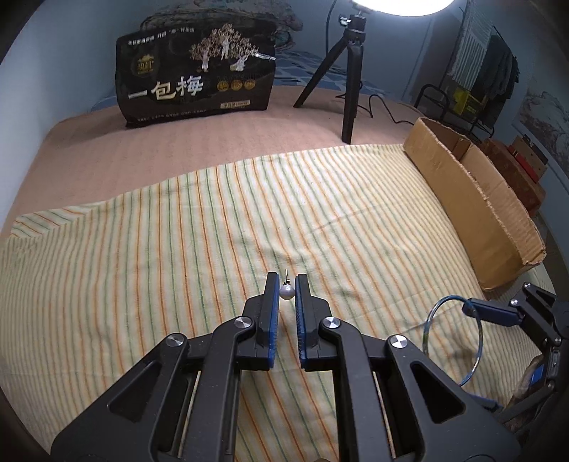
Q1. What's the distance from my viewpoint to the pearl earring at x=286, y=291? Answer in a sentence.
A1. The distance from the camera to the pearl earring at x=286, y=291 is 0.117 metres.

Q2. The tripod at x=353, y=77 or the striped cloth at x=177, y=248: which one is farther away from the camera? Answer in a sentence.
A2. In this photo, of the tripod at x=353, y=77 and the striped cloth at x=177, y=248, the more distant one is the tripod.

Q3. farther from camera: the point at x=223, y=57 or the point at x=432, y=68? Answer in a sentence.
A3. As for the point at x=223, y=57 and the point at x=432, y=68, the farther away is the point at x=432, y=68.

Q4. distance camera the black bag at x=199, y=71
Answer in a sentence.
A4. The distance from the camera to the black bag at x=199, y=71 is 0.235 metres.

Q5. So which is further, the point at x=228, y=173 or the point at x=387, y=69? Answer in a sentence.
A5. Out of the point at x=228, y=173 and the point at x=387, y=69, the one further from the camera is the point at x=387, y=69.

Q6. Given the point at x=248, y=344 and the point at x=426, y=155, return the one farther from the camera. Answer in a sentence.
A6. Out of the point at x=248, y=344 and the point at x=426, y=155, the one further from the camera is the point at x=426, y=155.

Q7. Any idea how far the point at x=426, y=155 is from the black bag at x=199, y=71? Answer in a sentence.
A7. In the real scene, the point at x=426, y=155 and the black bag at x=199, y=71 are separated by 0.335 metres, point to point.

